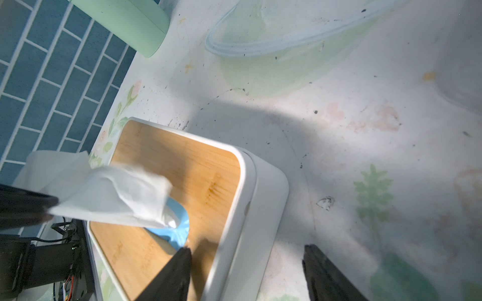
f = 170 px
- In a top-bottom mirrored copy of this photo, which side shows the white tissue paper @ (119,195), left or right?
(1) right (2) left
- 2
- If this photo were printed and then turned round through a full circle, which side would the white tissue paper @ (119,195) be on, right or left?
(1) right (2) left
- 2
